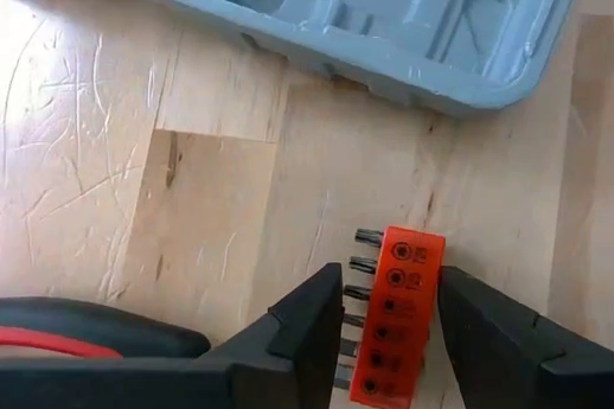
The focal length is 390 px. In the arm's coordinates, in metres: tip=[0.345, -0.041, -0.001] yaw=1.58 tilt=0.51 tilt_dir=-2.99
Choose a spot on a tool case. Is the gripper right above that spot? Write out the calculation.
Tool case: at (402, 58)
Spot straight below the gripper: (389, 283)
Offset right in the picture ~ 0.005 m
Offset up in the picture ~ 0.060 m
Picture right, in the arm's axes = (cos(yaw), sin(yaw)) = (cos(1.58), sin(1.58)) = (-0.009, 1.000)
Picture up, in the arm's axes = (-sin(yaw), cos(yaw)) = (-1.000, -0.009)
Move = offset right * picture right + offset up * picture up = 0.005 * (-0.009, 1.000) + 0.060 * (-1.000, -0.009) = (-0.060, 0.004) m
Target = tip + move = (0.345, -0.041) + (-0.060, 0.004) = (0.285, -0.037) m
Length of the move = sqrt((-0.060)**2 + 0.004**2) = 0.060 m
Lined up (within 0.02 m)? 0.060 >= 0.02, so no
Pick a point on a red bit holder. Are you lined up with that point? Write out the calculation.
Red bit holder: at (402, 298)
Spot straight below the gripper: (389, 283)
Offset right in the picture ~ 0.003 m
Offset up in the picture ~ -0.004 m
Picture right, in the arm's axes = (cos(yaw), sin(yaw)) = (cos(1.58), sin(1.58)) = (-0.009, 1.000)
Picture up, in the arm's axes = (-sin(yaw), cos(yaw)) = (-1.000, -0.009)
Move = offset right * picture right + offset up * picture up = 0.003 * (-0.009, 1.000) + (-0.004) * (-1.000, -0.009) = (0.004, 0.003) m
Target = tip + move = (0.345, -0.041) + (0.004, 0.003) = (0.349, -0.038) m
Length of the move = sqrt(0.004**2 + 0.003**2) = 0.005 m
Lined up (within 0.02 m)? 0.005 < 0.02, so yes
